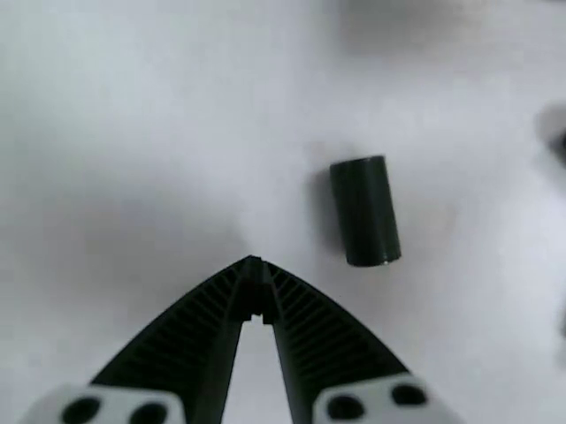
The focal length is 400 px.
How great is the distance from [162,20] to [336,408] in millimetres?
127

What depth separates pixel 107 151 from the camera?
5.28 inches

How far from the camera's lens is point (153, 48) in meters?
0.13

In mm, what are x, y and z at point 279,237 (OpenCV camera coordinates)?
(-1, 9, 140)

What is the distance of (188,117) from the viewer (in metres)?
0.14

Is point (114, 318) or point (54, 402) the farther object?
point (114, 318)

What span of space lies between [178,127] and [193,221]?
0.03m

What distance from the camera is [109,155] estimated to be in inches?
5.28

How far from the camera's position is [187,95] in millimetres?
135

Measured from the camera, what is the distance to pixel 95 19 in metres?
0.13

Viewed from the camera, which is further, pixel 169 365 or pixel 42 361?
pixel 42 361

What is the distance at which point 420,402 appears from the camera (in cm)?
7.6

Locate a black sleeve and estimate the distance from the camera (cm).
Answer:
[364, 211], 12.7 cm

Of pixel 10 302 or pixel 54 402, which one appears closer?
pixel 54 402

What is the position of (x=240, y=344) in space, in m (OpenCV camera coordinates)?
(-0.015, 0.047, 0.141)

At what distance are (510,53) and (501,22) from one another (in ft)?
0.04

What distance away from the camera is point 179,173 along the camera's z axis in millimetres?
136

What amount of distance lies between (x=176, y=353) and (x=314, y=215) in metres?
0.07
